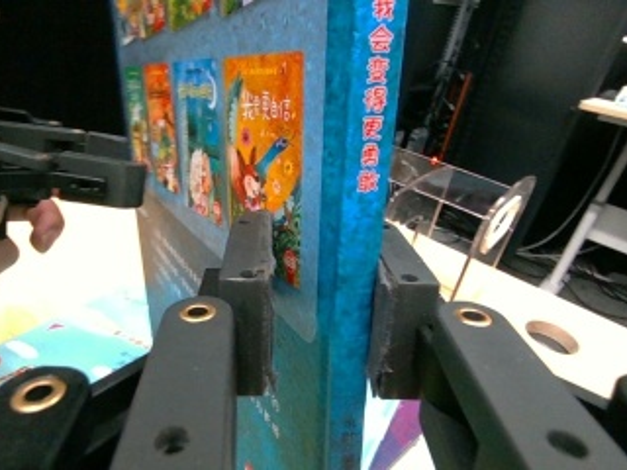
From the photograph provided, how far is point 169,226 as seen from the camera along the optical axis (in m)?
0.20

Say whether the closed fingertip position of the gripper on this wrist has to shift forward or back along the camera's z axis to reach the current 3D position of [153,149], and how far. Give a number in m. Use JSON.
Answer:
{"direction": "forward", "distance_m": 0.092}

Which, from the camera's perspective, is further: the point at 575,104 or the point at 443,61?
the point at 443,61

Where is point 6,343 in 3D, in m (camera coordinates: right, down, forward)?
(-0.225, 0.080, 0.291)

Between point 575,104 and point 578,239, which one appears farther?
point 578,239

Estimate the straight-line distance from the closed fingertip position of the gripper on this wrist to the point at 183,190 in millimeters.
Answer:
88

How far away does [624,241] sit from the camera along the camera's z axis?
163.2 cm

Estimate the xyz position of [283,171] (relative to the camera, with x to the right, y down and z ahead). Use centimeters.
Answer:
(-0.7, -1.4, 9.1)

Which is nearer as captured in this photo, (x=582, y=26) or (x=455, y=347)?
(x=455, y=347)

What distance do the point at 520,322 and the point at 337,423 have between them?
426mm

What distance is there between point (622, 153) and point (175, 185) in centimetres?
175.3

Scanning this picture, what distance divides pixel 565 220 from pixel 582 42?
71.8cm

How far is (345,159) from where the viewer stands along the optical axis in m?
0.07

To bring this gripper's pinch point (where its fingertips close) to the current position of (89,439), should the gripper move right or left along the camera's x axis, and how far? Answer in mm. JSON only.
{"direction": "left", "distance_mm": 30}

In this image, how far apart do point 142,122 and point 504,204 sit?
0.28 m

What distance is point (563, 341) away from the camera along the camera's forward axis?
44.5cm

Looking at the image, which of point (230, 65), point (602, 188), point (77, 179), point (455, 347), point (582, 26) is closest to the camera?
point (455, 347)

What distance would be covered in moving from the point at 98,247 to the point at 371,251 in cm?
44.3

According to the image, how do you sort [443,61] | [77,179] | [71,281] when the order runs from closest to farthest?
1. [77,179]
2. [71,281]
3. [443,61]

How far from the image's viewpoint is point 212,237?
0.516 feet

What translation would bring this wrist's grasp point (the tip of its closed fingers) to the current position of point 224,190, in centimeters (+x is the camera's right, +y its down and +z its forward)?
(-2.7, -2.0, 1.9)

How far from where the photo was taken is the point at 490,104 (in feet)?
6.14

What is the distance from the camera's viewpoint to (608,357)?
43.5 centimetres

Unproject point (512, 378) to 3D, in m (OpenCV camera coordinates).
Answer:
(0.026, 0.019, 0.059)

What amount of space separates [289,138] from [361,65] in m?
0.02

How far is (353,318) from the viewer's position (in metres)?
0.09

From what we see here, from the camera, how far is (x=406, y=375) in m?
0.08
